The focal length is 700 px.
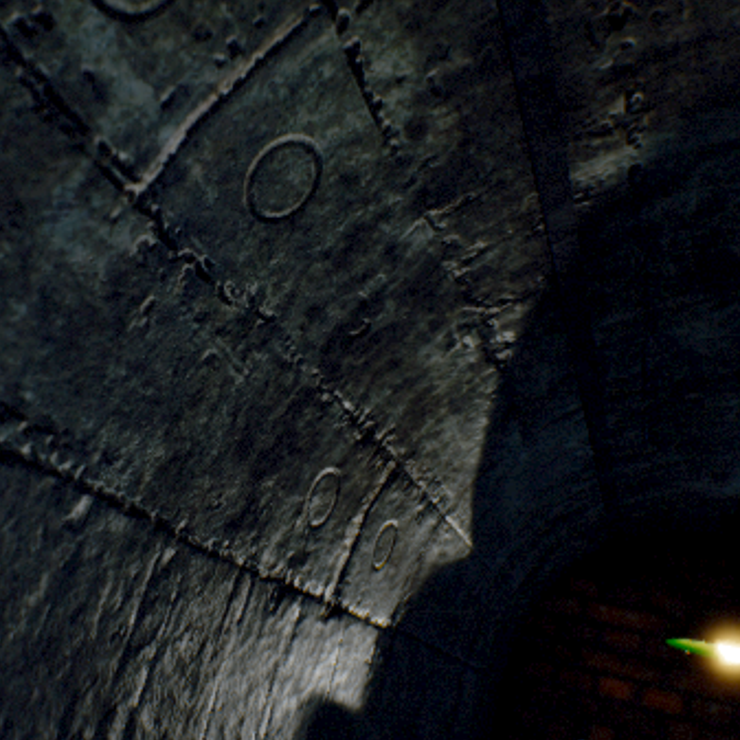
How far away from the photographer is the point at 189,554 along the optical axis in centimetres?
102

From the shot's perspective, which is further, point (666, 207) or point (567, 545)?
point (567, 545)

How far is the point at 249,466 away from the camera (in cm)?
111

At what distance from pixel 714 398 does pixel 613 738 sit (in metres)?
1.70

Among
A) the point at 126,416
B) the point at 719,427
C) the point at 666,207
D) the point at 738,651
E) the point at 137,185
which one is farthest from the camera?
the point at 738,651

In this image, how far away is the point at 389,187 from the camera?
1.06m

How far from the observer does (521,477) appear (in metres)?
2.22

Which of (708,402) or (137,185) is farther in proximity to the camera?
(708,402)

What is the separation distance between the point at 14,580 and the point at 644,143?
112 centimetres

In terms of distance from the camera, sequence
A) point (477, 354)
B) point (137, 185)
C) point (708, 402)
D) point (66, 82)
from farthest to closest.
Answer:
point (708, 402), point (477, 354), point (137, 185), point (66, 82)

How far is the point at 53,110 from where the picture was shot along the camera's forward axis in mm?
638

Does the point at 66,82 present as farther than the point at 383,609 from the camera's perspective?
No

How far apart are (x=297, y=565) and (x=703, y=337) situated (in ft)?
3.64

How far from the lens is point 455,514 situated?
202cm

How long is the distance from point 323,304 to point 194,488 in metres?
0.35

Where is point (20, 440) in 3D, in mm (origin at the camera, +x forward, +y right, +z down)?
(706, -377, 76)

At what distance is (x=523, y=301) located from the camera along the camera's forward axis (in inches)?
58.4

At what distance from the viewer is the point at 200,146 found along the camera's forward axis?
31.5 inches

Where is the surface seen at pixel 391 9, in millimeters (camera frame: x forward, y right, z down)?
(854, 20, -430)

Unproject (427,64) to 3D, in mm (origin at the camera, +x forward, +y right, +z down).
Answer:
(937, 67, -397)

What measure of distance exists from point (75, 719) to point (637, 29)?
1.16m

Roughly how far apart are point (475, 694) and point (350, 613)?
150 cm

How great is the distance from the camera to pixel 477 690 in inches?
113
